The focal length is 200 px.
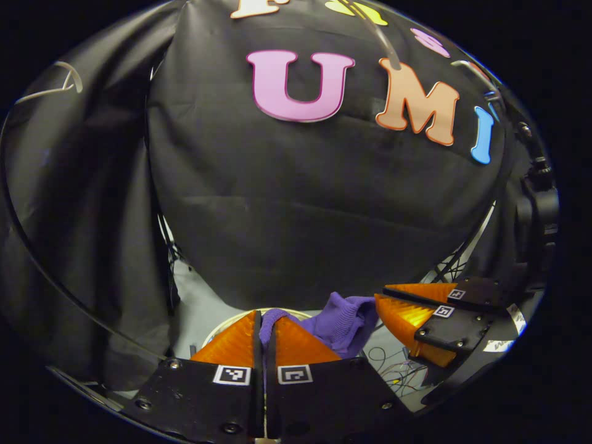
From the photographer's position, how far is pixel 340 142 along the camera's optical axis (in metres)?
0.489

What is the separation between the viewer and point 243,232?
2.030 feet

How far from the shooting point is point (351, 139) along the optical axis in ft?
1.591

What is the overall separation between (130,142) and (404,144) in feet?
2.630

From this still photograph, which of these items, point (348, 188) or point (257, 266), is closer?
point (348, 188)

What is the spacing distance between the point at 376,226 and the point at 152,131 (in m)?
0.806

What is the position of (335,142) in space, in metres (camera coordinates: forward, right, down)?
(0.490, 0.115, -0.241)

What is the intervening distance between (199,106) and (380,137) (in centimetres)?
51.4

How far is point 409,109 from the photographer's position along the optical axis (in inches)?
16.00

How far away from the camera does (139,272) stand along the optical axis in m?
0.461

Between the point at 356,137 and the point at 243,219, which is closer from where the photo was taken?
the point at 356,137

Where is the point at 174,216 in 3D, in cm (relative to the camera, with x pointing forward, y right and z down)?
(57.0, -40.3, -2.3)

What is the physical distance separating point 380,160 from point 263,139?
1.119 ft

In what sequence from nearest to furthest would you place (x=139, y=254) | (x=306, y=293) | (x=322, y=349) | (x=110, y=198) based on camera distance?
(x=322, y=349)
(x=110, y=198)
(x=139, y=254)
(x=306, y=293)

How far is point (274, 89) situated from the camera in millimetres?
406

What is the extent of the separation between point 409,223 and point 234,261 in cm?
66.7

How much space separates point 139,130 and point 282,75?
17.64 inches

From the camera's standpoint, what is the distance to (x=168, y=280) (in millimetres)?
626

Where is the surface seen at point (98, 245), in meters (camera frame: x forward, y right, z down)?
(0.312, -0.499, 0.069)

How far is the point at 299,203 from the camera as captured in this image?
1.903 ft

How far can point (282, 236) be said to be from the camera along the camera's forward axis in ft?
2.106

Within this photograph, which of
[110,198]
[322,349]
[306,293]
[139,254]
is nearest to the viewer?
[322,349]

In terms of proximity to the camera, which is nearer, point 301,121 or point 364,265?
point 301,121
